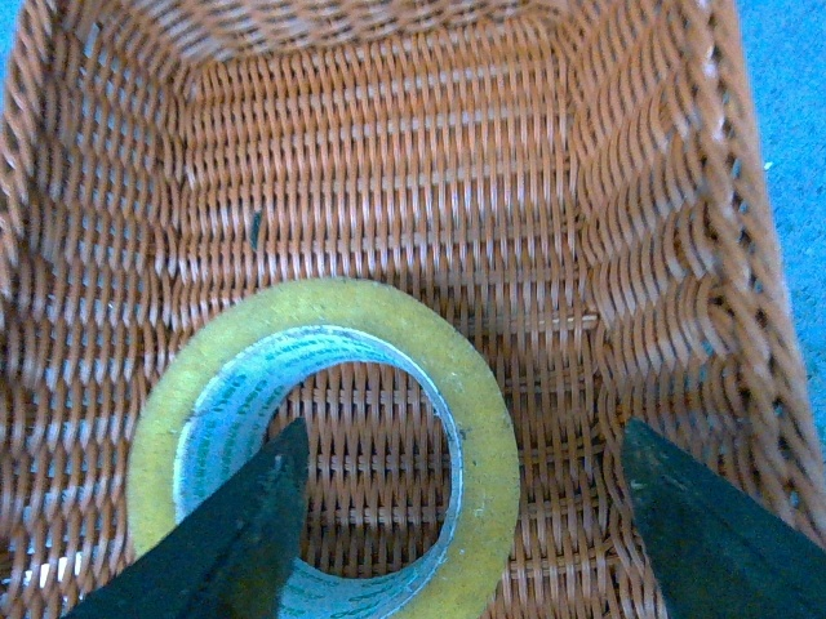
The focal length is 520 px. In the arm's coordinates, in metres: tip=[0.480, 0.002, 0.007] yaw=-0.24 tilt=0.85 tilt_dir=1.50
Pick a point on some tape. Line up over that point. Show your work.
Tape: at (208, 413)
Spot straight below the gripper: (467, 442)
Gap right in the picture ≈ -0.074 m
Gap up in the picture ≈ 0.009 m
Picture right, in the arm's axes = (cos(yaw), sin(yaw)) = (cos(-0.24), sin(-0.24)) = (0.971, -0.238)
Picture up, in the arm's axes = (-sin(yaw), cos(yaw)) = (0.238, 0.971)
Move = gap right × picture right + gap up × picture up = -0.074 × (0.971, -0.238) + 0.009 × (0.238, 0.971) = (-0.070, 0.026) m
Goal = tip + move = (0.480, 0.002) + (-0.070, 0.026) = (0.410, 0.028) m
Distance to move = √((-0.070)² + 0.026²) = 0.075 m
Lined up before moving (within 0.02 m)? 0.075 ≥ 0.02, so no
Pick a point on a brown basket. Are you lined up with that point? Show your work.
Brown basket: at (540, 167)
Spot straight below the gripper: (467, 442)
Gap right in the picture ≈ 0.028 m
Gap up in the picture ≈ 0.110 m
Picture right, in the arm's axes = (cos(yaw), sin(yaw)) = (cos(-0.24), sin(-0.24)) = (0.971, -0.238)
Picture up, in the arm's axes = (-sin(yaw), cos(yaw)) = (0.238, 0.971)
Move = gap right × picture right + gap up × picture up = 0.028 × (0.971, -0.238) + 0.110 × (0.238, 0.971) = (0.053, 0.100) m
Goal = tip + move = (0.480, 0.002) + (0.053, 0.100) = (0.533, 0.102) m
Distance to move = √(0.053² + 0.100²) = 0.113 m
Lined up (within 0.02 m)? 0.113 ≥ 0.02, so no
